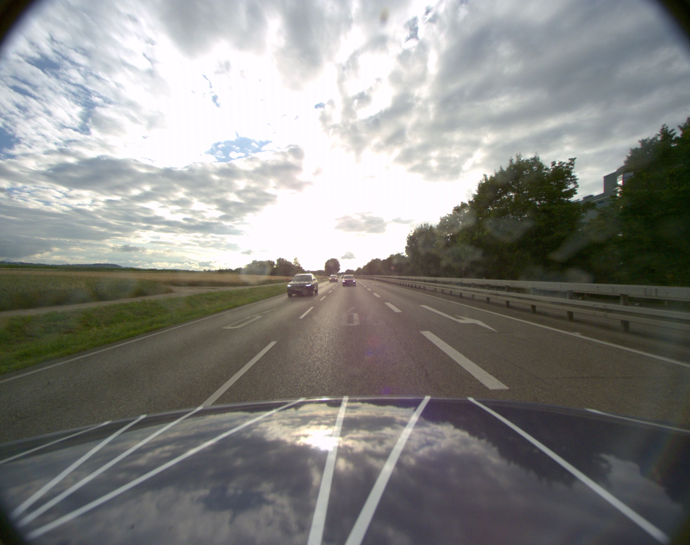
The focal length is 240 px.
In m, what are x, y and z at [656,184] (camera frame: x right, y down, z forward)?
(18.43, -5.38, 14.41)

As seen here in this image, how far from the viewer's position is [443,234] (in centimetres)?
4227

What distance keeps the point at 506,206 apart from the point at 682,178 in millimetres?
13246

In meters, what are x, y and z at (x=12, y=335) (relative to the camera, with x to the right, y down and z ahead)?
(-9.81, 1.78, 7.11)

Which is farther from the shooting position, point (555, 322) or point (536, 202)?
point (536, 202)

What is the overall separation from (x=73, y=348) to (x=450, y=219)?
4209cm

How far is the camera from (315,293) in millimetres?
20822

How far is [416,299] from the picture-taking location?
14.6 metres

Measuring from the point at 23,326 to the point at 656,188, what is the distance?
1157 inches

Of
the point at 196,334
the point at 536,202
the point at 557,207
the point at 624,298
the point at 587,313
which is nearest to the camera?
the point at 624,298

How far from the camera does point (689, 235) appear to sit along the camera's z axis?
45.7ft

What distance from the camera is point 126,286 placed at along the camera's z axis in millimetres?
16711

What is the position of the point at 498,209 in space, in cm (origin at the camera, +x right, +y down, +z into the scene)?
(1537, -663, 2450)

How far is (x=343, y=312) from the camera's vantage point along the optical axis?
1012 centimetres

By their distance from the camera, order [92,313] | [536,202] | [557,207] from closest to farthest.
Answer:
[92,313]
[557,207]
[536,202]

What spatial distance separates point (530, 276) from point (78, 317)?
3228cm

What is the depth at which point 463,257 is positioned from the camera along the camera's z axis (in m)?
32.1

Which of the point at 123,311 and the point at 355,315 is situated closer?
the point at 355,315

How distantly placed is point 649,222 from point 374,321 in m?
17.0

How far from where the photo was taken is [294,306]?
12490 millimetres

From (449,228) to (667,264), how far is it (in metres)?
25.5

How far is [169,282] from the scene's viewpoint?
28900 mm

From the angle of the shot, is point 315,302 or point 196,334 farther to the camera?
point 315,302
